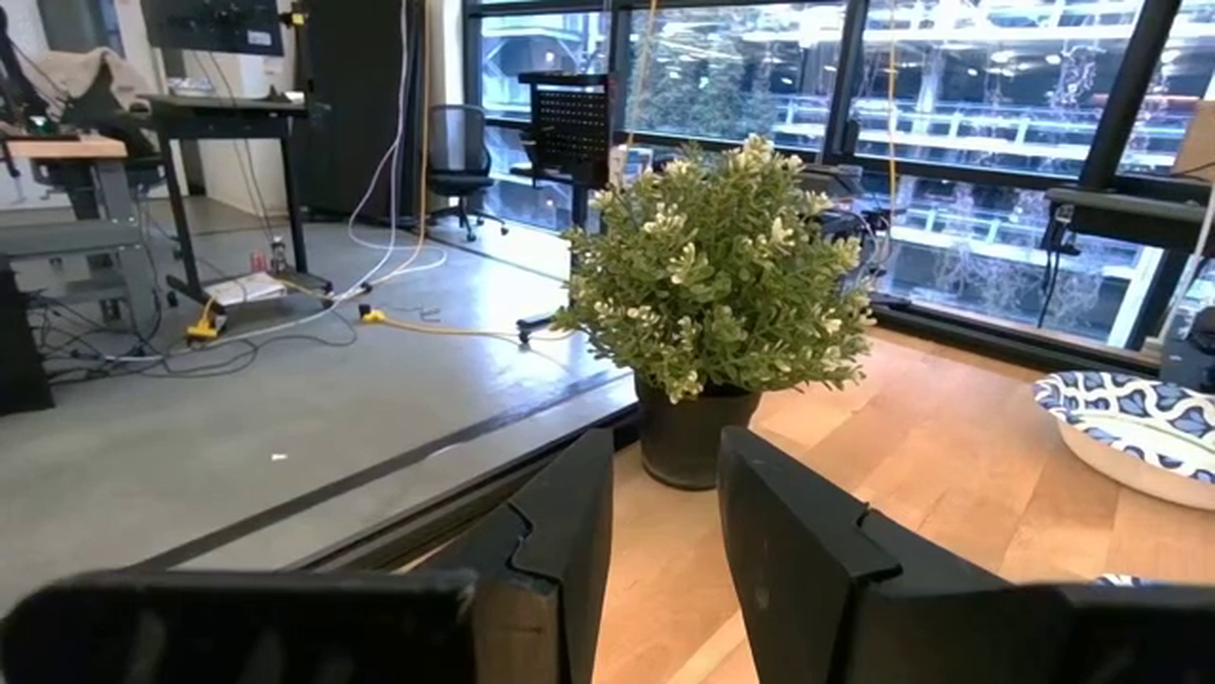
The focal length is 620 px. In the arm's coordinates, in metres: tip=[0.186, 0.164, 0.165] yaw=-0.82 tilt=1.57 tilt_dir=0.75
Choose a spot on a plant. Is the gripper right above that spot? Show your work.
Plant: at (718, 285)
Going straight down, the gripper lands: below the picture
Gap right in the picture ≈ 0.044 m
Gap up in the picture ≈ 0.212 m
Picture right, in the arm's axes = (cos(yaw), sin(yaw)) = (cos(-0.82), sin(-0.82)) = (0.682, -0.731)
Picture up, in the arm's axes = (-sin(yaw), cos(yaw)) = (0.731, 0.682)
Move = gap right × picture right + gap up × picture up = 0.044 × (0.682, -0.731) + 0.212 × (0.731, 0.682) = (0.185, 0.112) m
Target = tip + move = (0.186, 0.164) + (0.185, 0.112) = (0.371, 0.276) m
Length of the move = √(0.185² + 0.112²) = 0.216 m
Lined up (within 0.02 m)? 0.216 ≥ 0.02, so no
